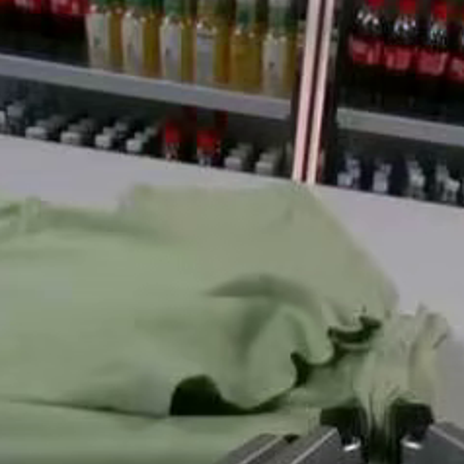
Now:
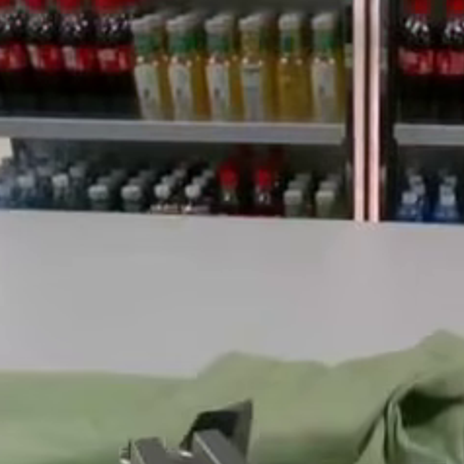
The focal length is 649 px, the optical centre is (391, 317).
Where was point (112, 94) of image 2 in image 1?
[60, 38]
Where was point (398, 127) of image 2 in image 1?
[341, 111]
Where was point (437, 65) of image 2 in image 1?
[383, 58]
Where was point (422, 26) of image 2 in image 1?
[373, 19]
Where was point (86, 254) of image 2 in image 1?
[45, 176]
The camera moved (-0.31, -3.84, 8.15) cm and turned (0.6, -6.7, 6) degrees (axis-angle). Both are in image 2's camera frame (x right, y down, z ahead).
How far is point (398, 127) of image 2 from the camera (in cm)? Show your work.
Same point in image 1: (341, 111)
Lens distortion: small
With the camera's turn undone = (341, 111) rotated by (-0.6, 6.7, -6) degrees = (396, 122)
Parallax in y = 122 - 127 = -5 px, too small to triangulate
Depth by eye ~ 130.3 cm
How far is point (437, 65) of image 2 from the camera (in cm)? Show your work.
Same point in image 1: (383, 58)
Lens distortion: small
With the camera's turn undone = (383, 58) rotated by (-0.6, 6.7, -6) degrees = (432, 63)
Parallax in x = 432 - 437 = -5 px, too small to triangulate
Depth by eye ~ 129.6 cm
